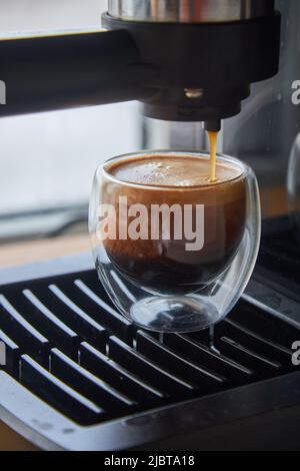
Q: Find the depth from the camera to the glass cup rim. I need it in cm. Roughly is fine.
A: 68 cm
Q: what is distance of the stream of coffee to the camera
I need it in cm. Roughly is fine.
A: 64 cm
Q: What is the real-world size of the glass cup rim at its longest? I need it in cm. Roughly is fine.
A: 7 cm
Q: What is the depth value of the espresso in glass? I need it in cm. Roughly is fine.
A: 63 cm
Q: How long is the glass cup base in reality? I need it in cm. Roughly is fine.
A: 4 cm
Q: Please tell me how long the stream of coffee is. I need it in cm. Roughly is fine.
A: 2 cm
